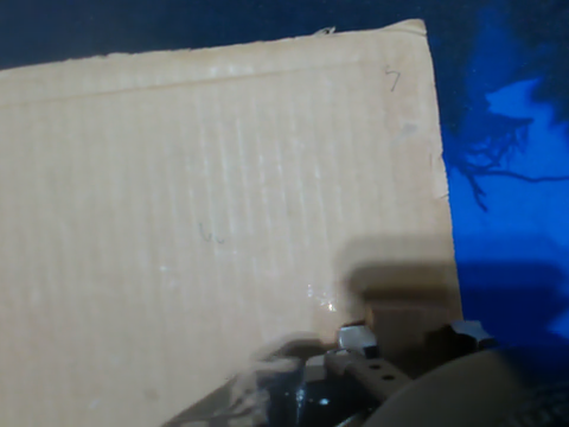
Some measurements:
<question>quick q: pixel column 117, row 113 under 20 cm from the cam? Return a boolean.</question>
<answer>false</answer>
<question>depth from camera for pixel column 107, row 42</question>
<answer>I'd estimate 23.8 cm.</answer>
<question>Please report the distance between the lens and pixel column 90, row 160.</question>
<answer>23.6 cm.</answer>
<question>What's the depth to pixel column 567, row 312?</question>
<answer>Pixel column 567, row 312 sits about 23.0 cm away.</answer>
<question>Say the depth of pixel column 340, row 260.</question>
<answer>About 23.0 cm.</answer>
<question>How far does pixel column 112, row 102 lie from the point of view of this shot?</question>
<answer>Roughly 23.6 cm.</answer>
